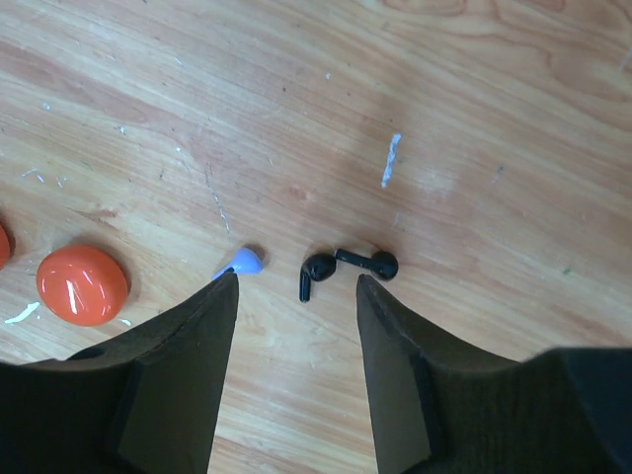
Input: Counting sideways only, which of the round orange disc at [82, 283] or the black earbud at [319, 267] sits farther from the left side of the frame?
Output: The black earbud.
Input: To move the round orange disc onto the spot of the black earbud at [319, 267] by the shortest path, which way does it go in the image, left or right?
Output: Right.
